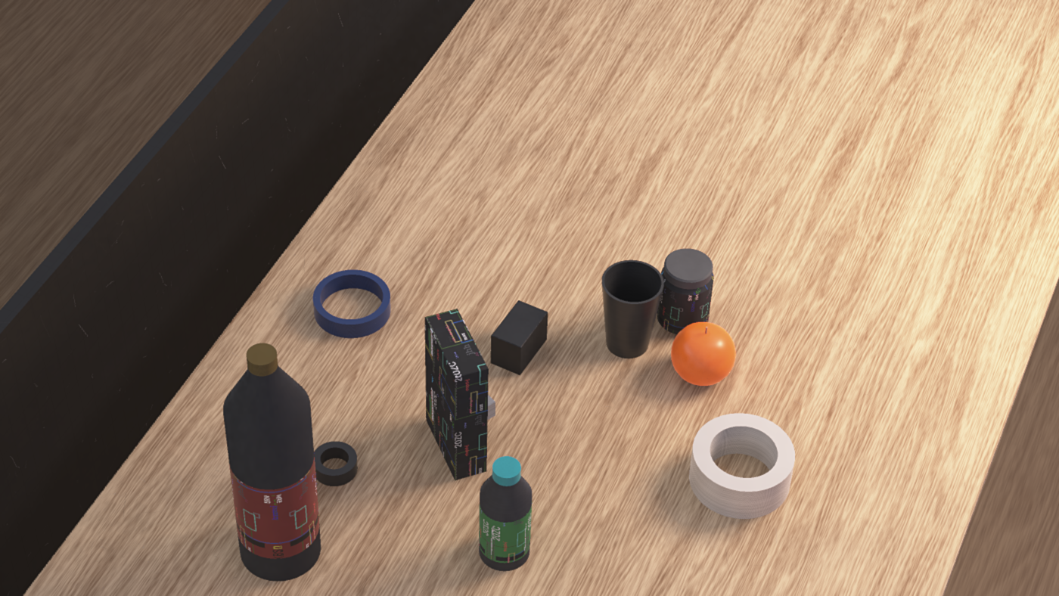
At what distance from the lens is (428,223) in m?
2.604

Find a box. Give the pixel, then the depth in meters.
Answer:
(519,337), 2.400 meters

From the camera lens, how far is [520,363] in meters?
2.409

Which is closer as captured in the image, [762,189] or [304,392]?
[304,392]

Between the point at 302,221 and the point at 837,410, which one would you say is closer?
the point at 837,410

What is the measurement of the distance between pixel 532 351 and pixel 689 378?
0.190 m

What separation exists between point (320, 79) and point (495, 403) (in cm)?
64.5

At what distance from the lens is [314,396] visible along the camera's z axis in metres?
2.392

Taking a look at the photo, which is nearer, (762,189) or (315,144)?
(762,189)

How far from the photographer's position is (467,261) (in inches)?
100.68

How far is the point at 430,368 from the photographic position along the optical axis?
2.286m

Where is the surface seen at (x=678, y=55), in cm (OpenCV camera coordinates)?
(20.8, -33.8, 285.6)

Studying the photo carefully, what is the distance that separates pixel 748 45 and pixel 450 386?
35.03 inches

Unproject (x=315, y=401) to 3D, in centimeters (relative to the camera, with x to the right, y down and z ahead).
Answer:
(-24.9, 12.0, 238.7)

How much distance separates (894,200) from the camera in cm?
265.8

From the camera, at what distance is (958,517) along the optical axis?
2.291 metres

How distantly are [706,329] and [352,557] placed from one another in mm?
489

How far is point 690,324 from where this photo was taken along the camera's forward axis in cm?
240.9
